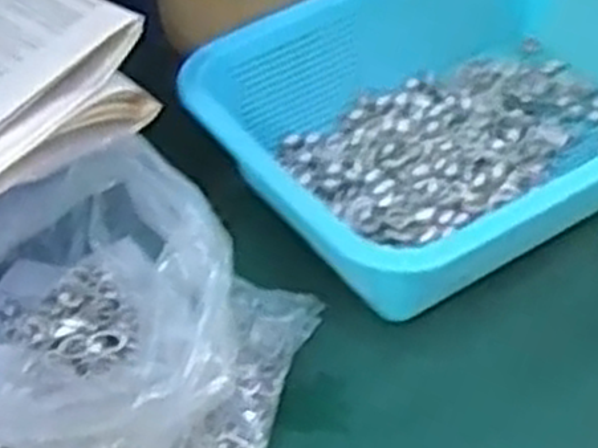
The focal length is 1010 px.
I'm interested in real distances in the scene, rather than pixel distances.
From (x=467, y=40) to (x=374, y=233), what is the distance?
0.589 feet

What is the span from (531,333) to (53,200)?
0.234 m

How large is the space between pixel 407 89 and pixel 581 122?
3.92 inches

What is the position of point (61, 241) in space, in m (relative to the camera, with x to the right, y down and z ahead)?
(-0.106, 0.009, 0.456)

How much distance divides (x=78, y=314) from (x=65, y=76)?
0.103m

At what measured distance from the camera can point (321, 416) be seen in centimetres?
44.9

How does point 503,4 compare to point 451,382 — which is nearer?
point 451,382

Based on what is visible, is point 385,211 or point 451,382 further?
point 385,211

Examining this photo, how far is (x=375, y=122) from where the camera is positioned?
572 millimetres

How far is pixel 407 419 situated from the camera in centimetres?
45.2

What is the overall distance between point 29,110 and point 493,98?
0.275m

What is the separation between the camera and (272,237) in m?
0.532

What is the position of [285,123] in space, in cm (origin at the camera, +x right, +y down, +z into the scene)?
(-0.7, -5.4, 56.4)

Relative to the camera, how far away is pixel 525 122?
1.880ft

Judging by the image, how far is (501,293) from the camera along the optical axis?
503 millimetres

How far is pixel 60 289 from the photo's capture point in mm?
458

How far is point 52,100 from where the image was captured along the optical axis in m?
0.435

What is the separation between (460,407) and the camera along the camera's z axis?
45.8 cm

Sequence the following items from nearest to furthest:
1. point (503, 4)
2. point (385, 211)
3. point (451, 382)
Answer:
point (451, 382) < point (385, 211) < point (503, 4)

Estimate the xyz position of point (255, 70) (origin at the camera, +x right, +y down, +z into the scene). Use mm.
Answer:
(-23, -79, 539)

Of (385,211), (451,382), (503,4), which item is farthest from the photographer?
(503,4)

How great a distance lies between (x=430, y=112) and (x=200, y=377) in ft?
0.832
